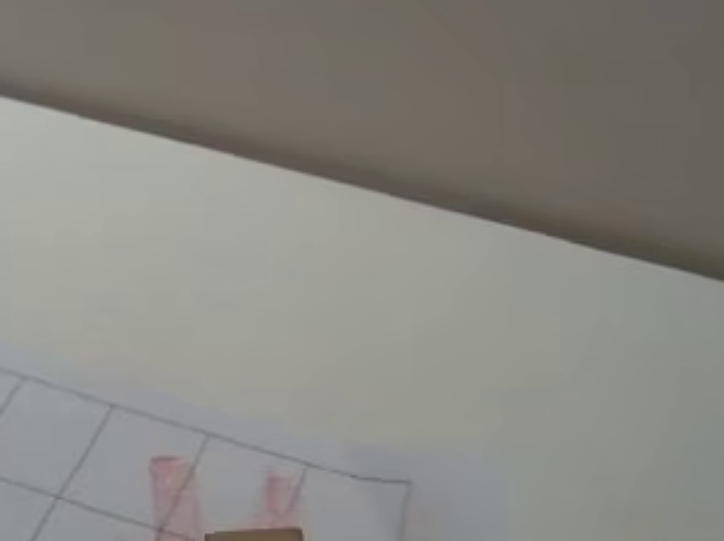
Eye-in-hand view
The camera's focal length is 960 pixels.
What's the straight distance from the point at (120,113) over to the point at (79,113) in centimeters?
2.0 centimetres
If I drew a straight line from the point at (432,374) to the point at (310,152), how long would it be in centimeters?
11.7 centimetres
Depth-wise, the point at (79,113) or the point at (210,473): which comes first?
The point at (210,473)
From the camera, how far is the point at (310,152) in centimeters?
39.1 centimetres
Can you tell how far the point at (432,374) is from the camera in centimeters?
31.9 centimetres
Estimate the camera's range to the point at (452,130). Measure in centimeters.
36.8 centimetres
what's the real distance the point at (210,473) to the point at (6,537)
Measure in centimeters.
6.3 centimetres
